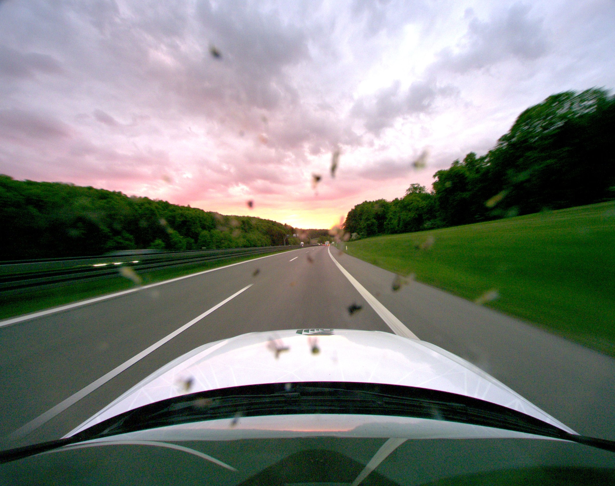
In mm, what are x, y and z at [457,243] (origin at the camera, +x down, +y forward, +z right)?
(106, 12713, 8035)

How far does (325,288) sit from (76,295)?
7509 mm

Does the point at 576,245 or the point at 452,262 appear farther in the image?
the point at 452,262

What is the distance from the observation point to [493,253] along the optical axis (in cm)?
953

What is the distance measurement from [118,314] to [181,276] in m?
6.77

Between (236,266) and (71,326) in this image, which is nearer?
(71,326)

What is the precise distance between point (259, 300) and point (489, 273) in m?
7.50

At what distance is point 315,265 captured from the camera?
53.2 ft

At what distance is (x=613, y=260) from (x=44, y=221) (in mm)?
123272

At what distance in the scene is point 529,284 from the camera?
608 cm

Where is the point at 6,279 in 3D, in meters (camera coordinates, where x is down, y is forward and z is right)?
(1.09, 6.75, -8.96)

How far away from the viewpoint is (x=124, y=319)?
15.9 feet

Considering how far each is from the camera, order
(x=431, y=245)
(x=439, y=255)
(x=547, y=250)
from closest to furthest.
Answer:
(x=547, y=250) < (x=439, y=255) < (x=431, y=245)

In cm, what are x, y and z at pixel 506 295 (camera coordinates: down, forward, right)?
(125, 540, 457)

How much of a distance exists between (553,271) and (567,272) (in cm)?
43

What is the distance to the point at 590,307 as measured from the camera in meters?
4.56

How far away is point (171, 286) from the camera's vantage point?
875cm

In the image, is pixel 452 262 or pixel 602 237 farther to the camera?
pixel 452 262

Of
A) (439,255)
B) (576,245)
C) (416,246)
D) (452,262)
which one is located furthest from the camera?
(416,246)

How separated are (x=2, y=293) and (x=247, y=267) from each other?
408 inches

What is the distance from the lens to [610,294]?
4727 millimetres

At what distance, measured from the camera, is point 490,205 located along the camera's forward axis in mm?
62797

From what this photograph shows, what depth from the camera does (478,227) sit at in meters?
33.2
